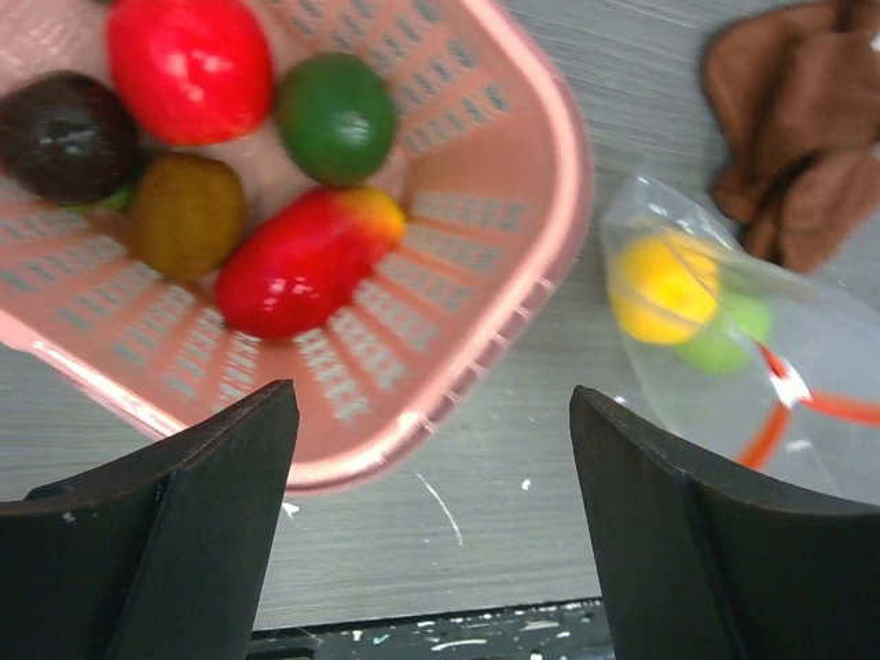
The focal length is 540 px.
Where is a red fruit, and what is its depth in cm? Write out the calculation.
Location: (190, 61)
Edges: (110, 72), (271, 72)
Size in pixels = 271 − 110 = 161 px
Physical size ≈ 7.3 cm
Depth = focal length × physical size / size in pixels = 540 × 7.3 / 161 = 24.5 cm
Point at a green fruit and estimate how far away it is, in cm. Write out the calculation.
Location: (334, 106)
Edges: (307, 60), (366, 178)
Size in pixels = √((366 − 307)² + (178 − 60)²) = 132 px
Physical size ≈ 6.3 cm
Depth = focal length × physical size / size in pixels = 540 × 6.3 / 132 = 25.8 cm
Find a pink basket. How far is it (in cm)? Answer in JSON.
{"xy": [490, 168], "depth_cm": 24.7}
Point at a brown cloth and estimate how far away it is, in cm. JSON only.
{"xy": [789, 74], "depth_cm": 40.3}
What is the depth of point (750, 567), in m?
0.063
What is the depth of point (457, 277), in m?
0.248
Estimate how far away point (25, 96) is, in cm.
24.2
